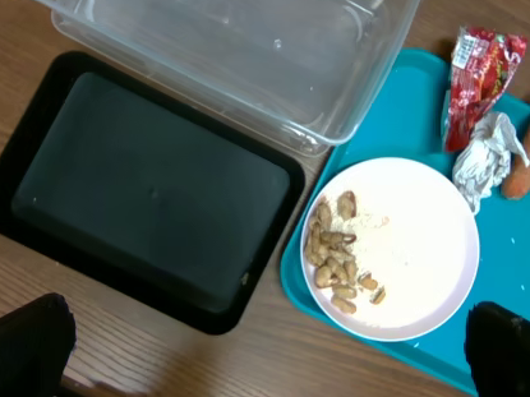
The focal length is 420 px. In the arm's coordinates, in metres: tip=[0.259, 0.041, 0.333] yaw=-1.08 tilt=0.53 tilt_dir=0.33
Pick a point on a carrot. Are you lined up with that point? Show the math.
Carrot: at (517, 184)
Going straight down, the gripper lands at: (238, 224)
Offset right in the picture ≈ 0.291 m
Offset up in the picture ≈ 0.044 m
Picture right, in the arm's axes = (cos(yaw), sin(yaw)) = (cos(-1.08), sin(-1.08)) = (0.471, -0.882)
Picture up, in the arm's axes = (-sin(yaw), cos(yaw)) = (0.882, 0.471)
Move = offset right × picture right + offset up × picture up = 0.291 × (0.471, -0.882) + 0.044 × (0.882, 0.471) = (0.176, -0.236) m
Target = tip + move = (0.259, 0.041) + (0.176, -0.236) = (0.435, -0.195) m
Distance to move = √(0.176² + (-0.236)²) = 0.294 m
Lined up (within 0.02 m)? 0.294 ≥ 0.02, so no
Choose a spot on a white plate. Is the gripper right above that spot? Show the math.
White plate: at (410, 195)
Going straight down, the gripper lands at: (238, 224)
Offset right in the picture ≈ 0.181 m
Offset up in the picture ≈ 0.031 m
Picture right, in the arm's axes = (cos(yaw), sin(yaw)) = (cos(-1.08), sin(-1.08)) = (0.471, -0.882)
Picture up, in the arm's axes = (-sin(yaw), cos(yaw)) = (0.882, 0.471)
Move = offset right × picture right + offset up × picture up = 0.181 × (0.471, -0.882) + 0.031 × (0.882, 0.471) = (0.113, -0.145) m
Target = tip + move = (0.259, 0.041) + (0.113, -0.145) = (0.372, -0.104) m
Distance to move = √(0.113² + (-0.145)²) = 0.184 m
Lined up (within 0.02 m)? 0.184 ≥ 0.02, so no
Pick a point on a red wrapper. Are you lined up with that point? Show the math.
Red wrapper: at (489, 52)
Going straight down, the gripper lands at: (238, 224)
Offset right in the picture ≈ 0.252 m
Offset up in the picture ≈ 0.177 m
Picture right, in the arm's axes = (cos(yaw), sin(yaw)) = (cos(-1.08), sin(-1.08)) = (0.471, -0.882)
Picture up, in the arm's axes = (-sin(yaw), cos(yaw)) = (0.882, 0.471)
Move = offset right × picture right + offset up × picture up = 0.252 × (0.471, -0.882) + 0.177 × (0.882, 0.471) = (0.275, -0.139) m
Target = tip + move = (0.259, 0.041) + (0.275, -0.139) = (0.534, -0.098) m
Distance to move = √(0.275² + (-0.139)²) = 0.308 m
Lined up (within 0.02 m)? 0.308 ≥ 0.02, so no
